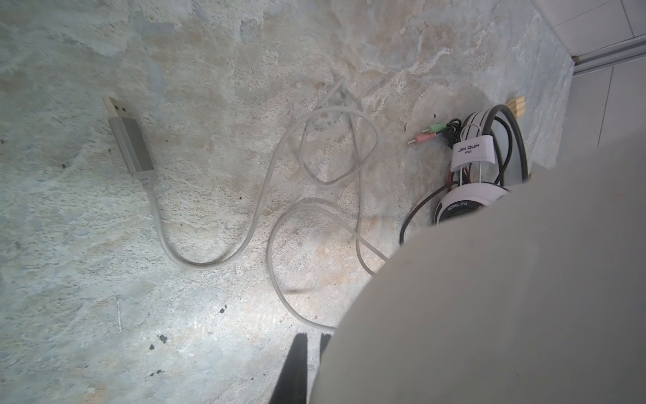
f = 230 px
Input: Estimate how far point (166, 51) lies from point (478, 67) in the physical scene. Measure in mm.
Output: 412 mm
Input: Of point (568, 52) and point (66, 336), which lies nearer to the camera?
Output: Point (66, 336)
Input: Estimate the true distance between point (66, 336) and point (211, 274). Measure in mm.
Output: 95 mm
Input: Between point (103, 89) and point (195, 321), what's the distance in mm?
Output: 170 mm
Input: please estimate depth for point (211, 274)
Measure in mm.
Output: 192 mm
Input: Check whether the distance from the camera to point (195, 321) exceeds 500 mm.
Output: Nope
